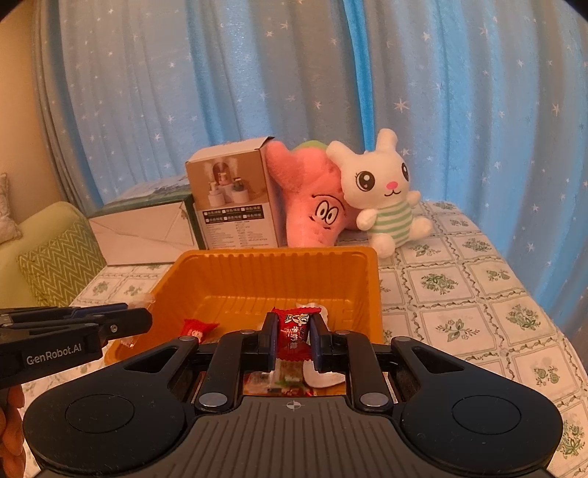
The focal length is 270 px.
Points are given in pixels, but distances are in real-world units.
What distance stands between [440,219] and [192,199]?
471mm

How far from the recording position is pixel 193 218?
1.492ft

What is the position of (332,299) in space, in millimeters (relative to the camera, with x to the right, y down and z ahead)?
(50, 60, 354)

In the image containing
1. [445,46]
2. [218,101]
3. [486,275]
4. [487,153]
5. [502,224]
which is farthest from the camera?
[218,101]

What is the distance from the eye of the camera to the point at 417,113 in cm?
47.7

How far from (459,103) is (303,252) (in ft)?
1.679

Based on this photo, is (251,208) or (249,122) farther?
(249,122)

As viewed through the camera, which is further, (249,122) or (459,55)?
(249,122)

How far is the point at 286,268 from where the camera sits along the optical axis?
0.354m

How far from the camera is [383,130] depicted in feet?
1.342

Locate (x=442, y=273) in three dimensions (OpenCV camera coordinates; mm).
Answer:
(219, 29, 361)

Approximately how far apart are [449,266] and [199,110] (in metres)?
0.752

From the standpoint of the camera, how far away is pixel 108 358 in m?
0.226

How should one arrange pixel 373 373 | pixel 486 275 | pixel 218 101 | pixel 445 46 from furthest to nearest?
pixel 218 101
pixel 445 46
pixel 486 275
pixel 373 373

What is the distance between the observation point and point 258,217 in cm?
45.3

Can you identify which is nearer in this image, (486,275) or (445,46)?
(486,275)

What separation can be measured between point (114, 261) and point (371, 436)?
63.1 centimetres

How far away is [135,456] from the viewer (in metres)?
0.034

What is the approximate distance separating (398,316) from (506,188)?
1.701 feet

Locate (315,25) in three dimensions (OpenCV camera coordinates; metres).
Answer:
(0.045, -0.467, 0.417)

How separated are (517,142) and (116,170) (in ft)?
4.591

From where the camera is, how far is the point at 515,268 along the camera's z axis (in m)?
0.606

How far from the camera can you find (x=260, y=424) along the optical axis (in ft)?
0.161
